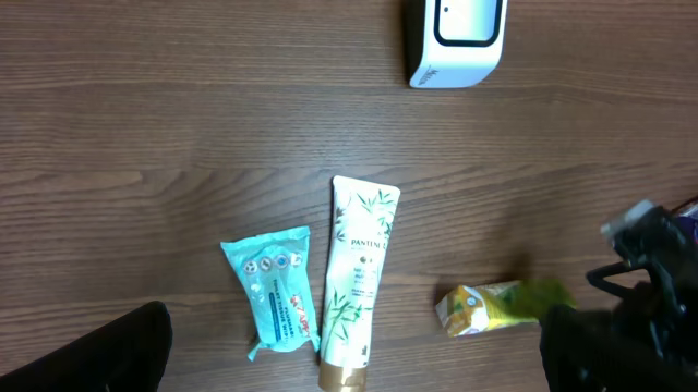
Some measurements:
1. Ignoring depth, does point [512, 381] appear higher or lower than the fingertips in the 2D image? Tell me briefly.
Point [512, 381] is lower in the 2D image.
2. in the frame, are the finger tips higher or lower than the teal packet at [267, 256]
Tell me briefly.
The finger tips are lower in the frame.
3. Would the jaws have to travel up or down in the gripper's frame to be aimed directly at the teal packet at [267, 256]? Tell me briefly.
The gripper should go down.
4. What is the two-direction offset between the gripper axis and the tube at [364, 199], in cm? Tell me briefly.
Move the gripper 1.5 cm right and 9.5 cm down.
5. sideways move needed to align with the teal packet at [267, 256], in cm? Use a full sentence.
Relative to the jaws, the side-to-side position of the teal packet is 8.0 cm left.
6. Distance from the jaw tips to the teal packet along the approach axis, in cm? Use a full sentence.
The along-axis distance from the fingertips to the teal packet works out to 21.2 cm.
